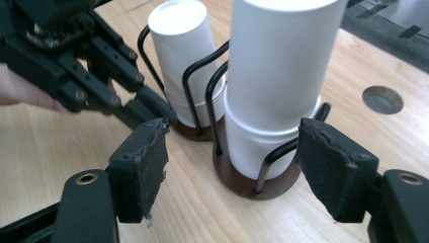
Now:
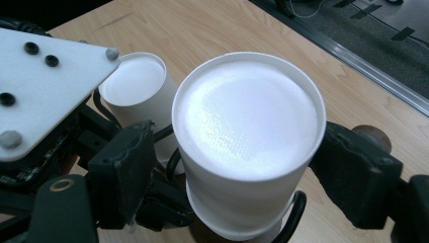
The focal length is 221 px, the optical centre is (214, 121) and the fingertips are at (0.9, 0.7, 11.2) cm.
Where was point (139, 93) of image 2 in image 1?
[181, 27]
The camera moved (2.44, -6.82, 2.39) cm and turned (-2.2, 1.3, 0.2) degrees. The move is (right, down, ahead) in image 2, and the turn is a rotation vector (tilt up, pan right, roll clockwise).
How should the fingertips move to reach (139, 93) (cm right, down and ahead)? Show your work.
In image 1: (181, 27)
Lens distortion: small
Corrected for the turn = (181, 27) rotated by (2.2, -1.3, -0.2) degrees = (175, 17)
Parallax in y = 17 - 93 = -76 px
Pixels from centre = 17 - 121 = -104 px
Depth = (focal length * move down - pixels from centre * move ahead) / parallax = (221 * (-6.82) - (-104) * 2.39) / (-76) = (-1507.22 - (-248.56)) / (-76) = -1258.66 / (-76) = 16.6 cm
Right of the camera = (x - centre x) * depth / focal length = (139 - 214) * 16.6 / 221 = -5.6 cm
Down from the camera = (y - centre y) * depth / focal length = (93 - 121) * 16.6 / 221 = -2.1 cm
Offset = (right, down, depth) - fingertips = (-5.6, -2.1, 16.6) - (0.9, 0.7, 11.2) = (-6.5, -2.8, 5.4) cm
If I closed now, would that point be between the fingertips? no
